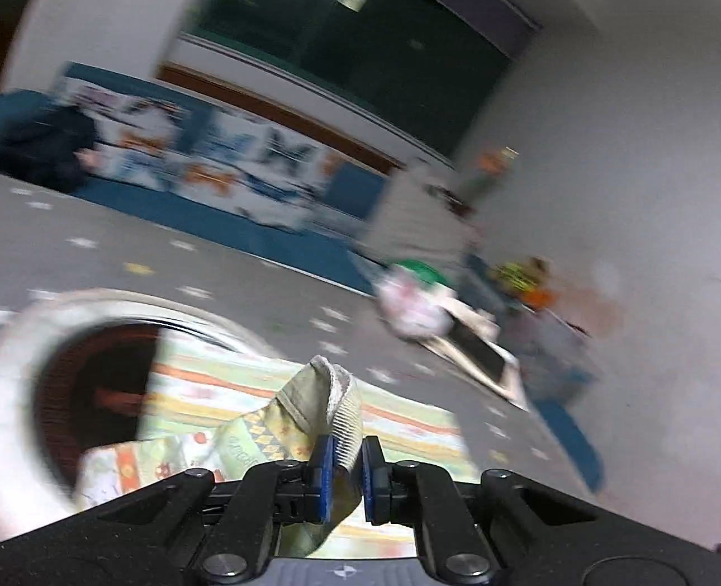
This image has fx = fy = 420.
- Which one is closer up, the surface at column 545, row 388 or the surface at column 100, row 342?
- The surface at column 100, row 342
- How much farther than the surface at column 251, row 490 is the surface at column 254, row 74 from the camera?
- ~2.09 m
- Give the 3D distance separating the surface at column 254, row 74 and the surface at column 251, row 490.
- ~2.56 m
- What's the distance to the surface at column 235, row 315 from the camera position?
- ~0.47 m
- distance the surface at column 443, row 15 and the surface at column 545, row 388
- ~2.53 m
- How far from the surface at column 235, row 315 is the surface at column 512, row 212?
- ~2.26 m
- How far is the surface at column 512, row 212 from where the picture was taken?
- ~2.39 m
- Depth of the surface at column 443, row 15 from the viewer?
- ~2.44 m
